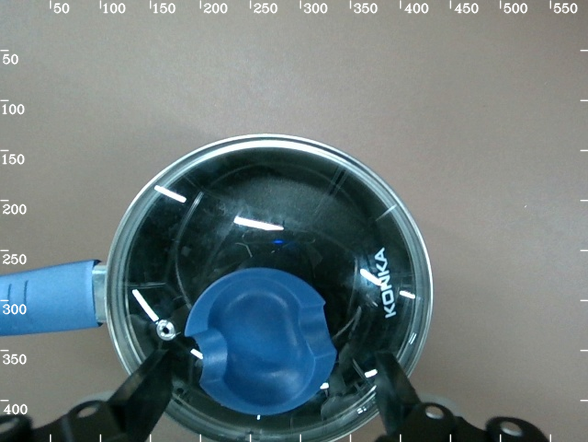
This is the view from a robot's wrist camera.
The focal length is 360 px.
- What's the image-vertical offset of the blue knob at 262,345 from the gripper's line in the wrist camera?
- Up by 0.013 meters.
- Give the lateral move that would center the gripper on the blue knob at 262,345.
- Left by 0.004 meters.
